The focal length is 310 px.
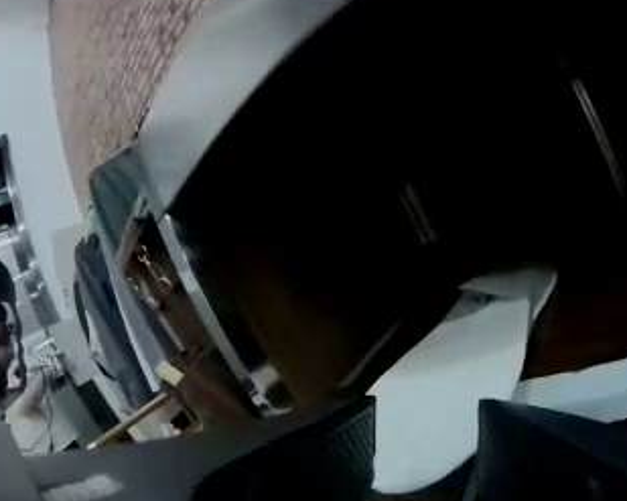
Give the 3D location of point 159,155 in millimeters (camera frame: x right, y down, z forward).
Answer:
(-135, -79, 267)

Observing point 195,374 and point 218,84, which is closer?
point 218,84

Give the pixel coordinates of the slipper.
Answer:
(461, 368)

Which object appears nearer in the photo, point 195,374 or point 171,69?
point 171,69

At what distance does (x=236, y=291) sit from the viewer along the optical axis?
0.29 m

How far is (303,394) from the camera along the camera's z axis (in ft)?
0.90

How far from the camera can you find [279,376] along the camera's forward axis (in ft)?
0.91

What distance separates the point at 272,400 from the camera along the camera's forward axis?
0.886 feet

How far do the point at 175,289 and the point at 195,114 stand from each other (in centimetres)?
25.1

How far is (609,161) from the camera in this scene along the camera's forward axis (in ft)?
1.00

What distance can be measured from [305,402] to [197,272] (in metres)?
0.15

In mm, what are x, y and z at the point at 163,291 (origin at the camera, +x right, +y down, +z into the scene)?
(-210, 54, 439)

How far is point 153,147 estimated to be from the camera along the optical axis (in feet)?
0.89

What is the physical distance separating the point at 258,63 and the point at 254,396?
259 mm

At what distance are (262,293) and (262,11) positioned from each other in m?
0.22

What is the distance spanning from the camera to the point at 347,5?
0.13 m

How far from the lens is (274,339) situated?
28.6cm
